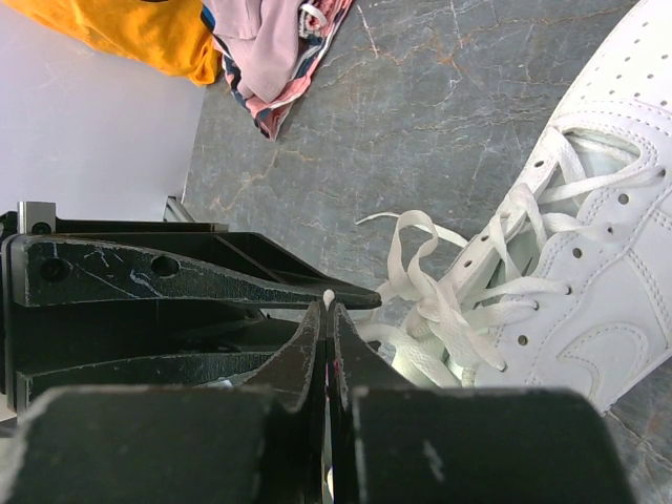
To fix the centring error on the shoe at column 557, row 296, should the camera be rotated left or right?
right
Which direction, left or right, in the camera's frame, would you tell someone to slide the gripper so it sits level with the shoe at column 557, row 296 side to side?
right
